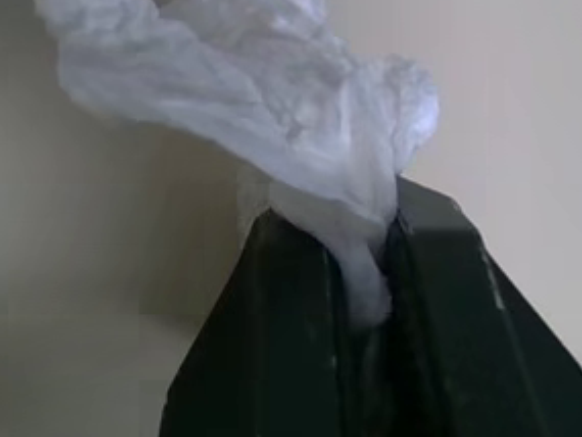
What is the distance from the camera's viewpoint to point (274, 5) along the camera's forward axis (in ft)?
0.291

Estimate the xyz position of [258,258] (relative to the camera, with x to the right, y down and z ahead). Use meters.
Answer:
(-0.003, 0.003, 0.071)

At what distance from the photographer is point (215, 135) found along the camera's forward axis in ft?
0.248

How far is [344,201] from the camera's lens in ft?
0.242

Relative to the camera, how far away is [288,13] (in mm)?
88

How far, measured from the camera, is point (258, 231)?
74 millimetres

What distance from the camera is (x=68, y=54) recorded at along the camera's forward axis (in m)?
0.078

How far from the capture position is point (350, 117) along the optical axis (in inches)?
3.03

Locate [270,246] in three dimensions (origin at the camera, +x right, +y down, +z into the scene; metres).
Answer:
(-0.002, 0.002, 0.072)

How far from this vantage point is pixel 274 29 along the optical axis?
86mm

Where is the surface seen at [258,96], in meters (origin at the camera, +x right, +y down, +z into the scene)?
(-0.003, -0.012, 0.077)

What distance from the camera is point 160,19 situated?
8.0 centimetres
